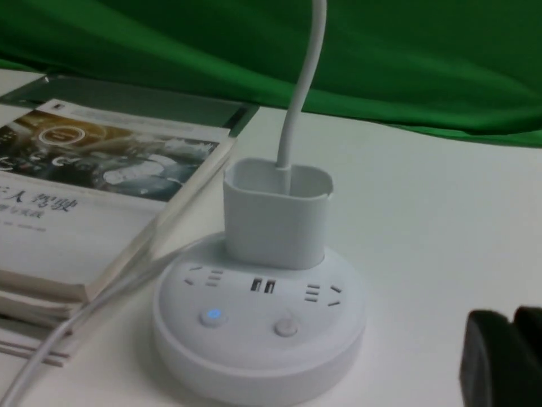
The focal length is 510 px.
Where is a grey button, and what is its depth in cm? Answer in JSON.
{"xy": [214, 317], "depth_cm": 28.8}
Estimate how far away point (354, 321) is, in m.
0.300
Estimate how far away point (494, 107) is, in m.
0.636
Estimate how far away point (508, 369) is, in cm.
9.1
